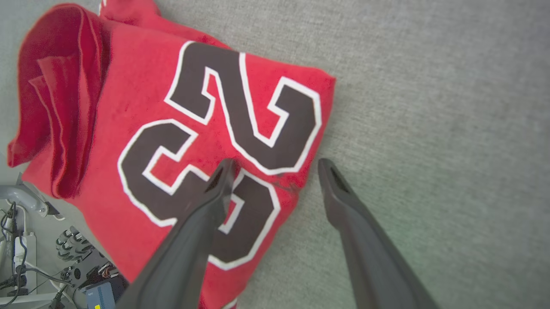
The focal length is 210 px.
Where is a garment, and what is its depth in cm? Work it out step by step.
Location: (149, 103)
Endpoints: (107, 250), (197, 30)
Size in pixels = √((197 - 107)² + (250 - 30)²) = 238 px
Real size ≈ 14.2 cm
Distance from the camera = focal length · real size / size in pixels = 210 · 14.2 / 238 = 12.5 cm
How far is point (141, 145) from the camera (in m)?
0.106
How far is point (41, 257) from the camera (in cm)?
74.0
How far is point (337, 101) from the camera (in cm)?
11.0
